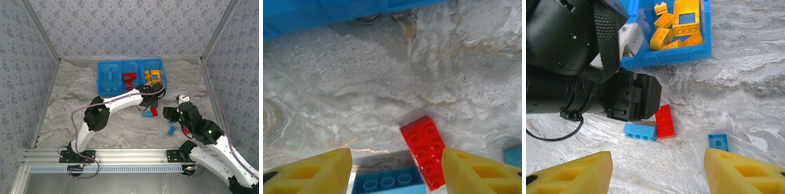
further back: the point at 313,174 or the point at 349,85:
The point at 349,85
camera-to-point at 403,40 distance:
6.0 in
line length the point at 403,40 to the point at 301,41:
3.7 in
range to the red brick at pixel 424,151:
5.7 in
closer to camera (the point at 458,154 vs the point at 355,134):
The point at 458,154
the point at 301,41 depth:
5.7 in
sensor-to-point at 353,76 distance:
6.0 in
the red brick at pixel 424,151 distance from the point at 458,154:
2.7 in
